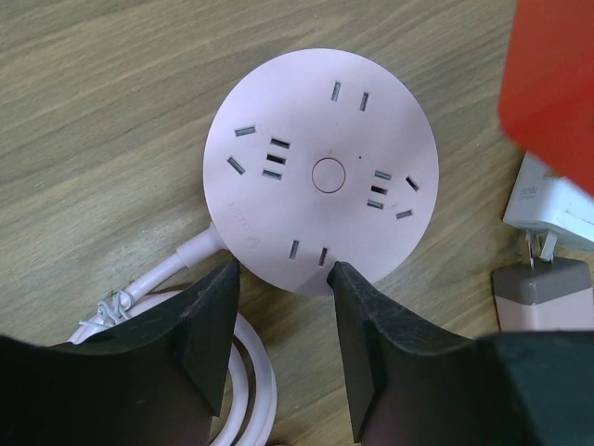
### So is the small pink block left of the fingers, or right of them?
Right, as far as I can tell.

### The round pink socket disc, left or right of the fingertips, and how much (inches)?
For the round pink socket disc: 0.6 inches right.

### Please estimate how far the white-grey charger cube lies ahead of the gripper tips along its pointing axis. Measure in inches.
About 1.3 inches along the axis.

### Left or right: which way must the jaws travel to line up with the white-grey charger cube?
Right, I think.

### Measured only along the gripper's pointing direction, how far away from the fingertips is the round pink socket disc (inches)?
About 1.1 inches along the axis.

